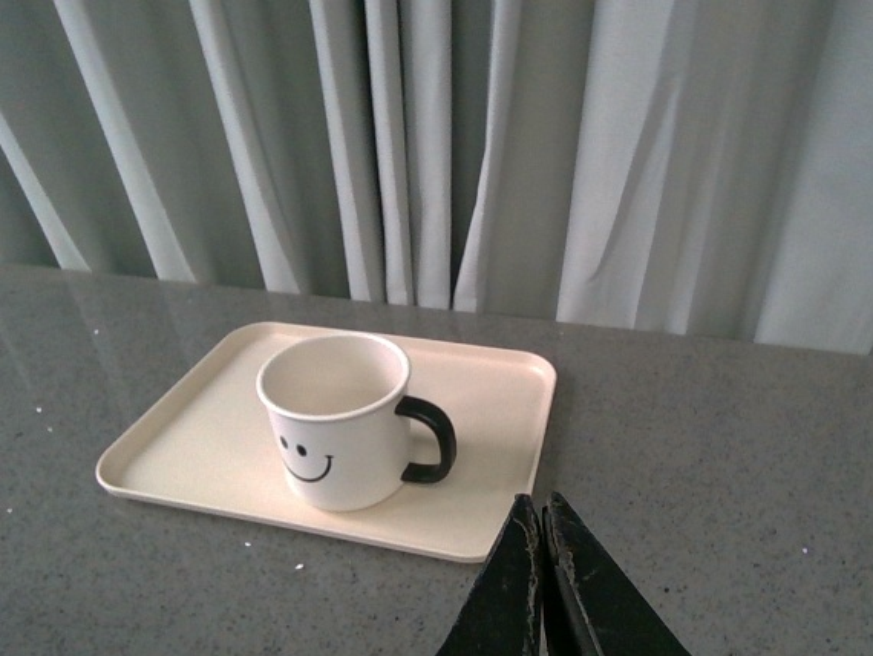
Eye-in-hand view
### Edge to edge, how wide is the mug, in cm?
8.9

